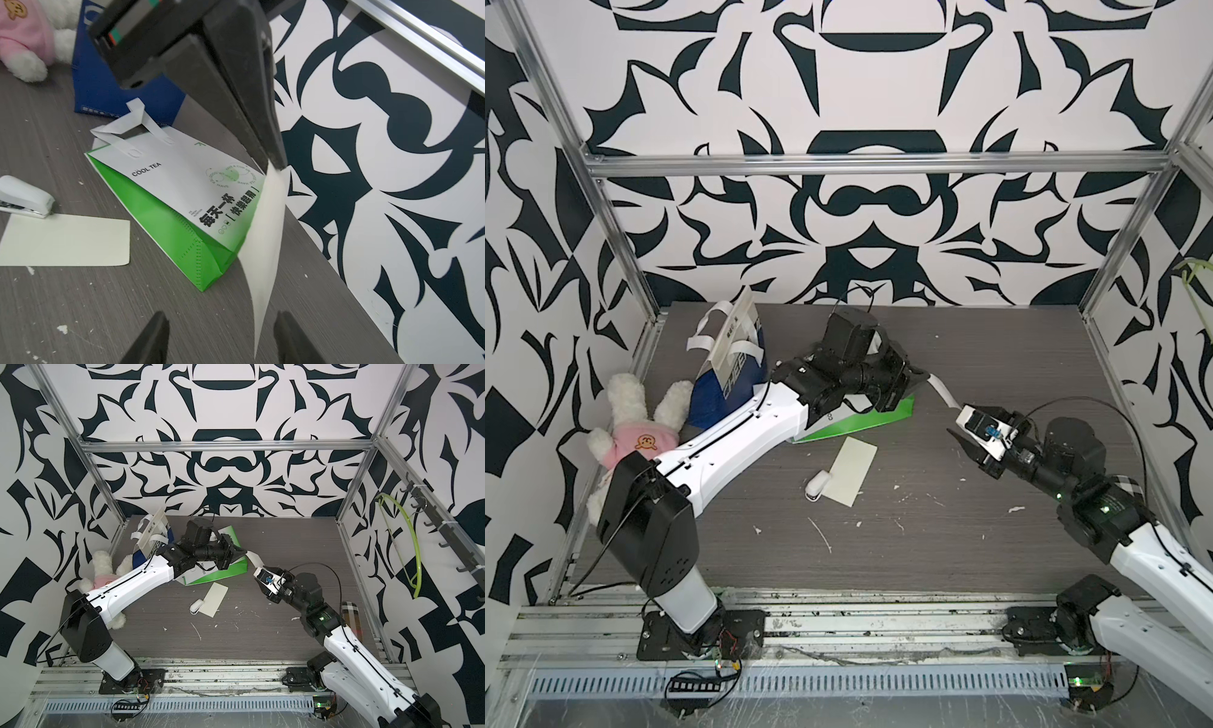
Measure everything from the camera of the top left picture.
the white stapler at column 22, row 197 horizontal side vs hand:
Left
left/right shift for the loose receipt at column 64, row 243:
Left 21.1 centimeters
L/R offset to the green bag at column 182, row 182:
Left 7.6 centimeters
